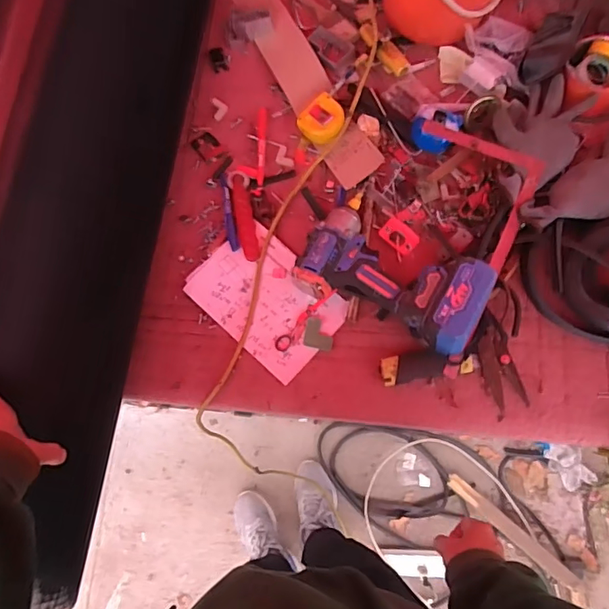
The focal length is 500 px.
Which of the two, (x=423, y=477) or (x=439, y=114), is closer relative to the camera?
(x=439, y=114)

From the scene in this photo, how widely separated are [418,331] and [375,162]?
0.263 m

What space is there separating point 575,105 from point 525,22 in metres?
0.200

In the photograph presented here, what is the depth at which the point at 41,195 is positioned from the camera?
0.609 m

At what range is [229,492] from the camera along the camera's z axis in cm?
137.7

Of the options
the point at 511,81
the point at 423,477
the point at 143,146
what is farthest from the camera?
the point at 423,477

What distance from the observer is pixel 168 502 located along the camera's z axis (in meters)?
1.359

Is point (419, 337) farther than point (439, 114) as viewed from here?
No

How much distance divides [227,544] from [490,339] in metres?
0.970

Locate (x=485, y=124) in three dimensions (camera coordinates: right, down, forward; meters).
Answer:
(0.276, -0.275, 0.764)

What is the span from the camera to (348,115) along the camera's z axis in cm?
76.7

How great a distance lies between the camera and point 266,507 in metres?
1.307

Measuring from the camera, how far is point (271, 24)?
822 millimetres

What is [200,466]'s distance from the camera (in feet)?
4.572

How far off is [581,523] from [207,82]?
1.352 meters

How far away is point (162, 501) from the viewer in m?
1.356

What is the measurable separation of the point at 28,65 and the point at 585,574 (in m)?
1.625

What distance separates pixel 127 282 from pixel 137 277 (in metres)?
0.017

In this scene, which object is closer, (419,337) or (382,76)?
(419,337)

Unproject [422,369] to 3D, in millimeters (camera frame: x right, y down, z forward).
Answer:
(163, 90, 692)

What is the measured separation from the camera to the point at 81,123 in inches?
24.90

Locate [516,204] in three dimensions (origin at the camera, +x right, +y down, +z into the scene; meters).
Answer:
(0.295, -0.138, 0.695)

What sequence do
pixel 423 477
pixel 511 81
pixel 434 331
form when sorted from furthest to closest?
pixel 423 477 → pixel 511 81 → pixel 434 331
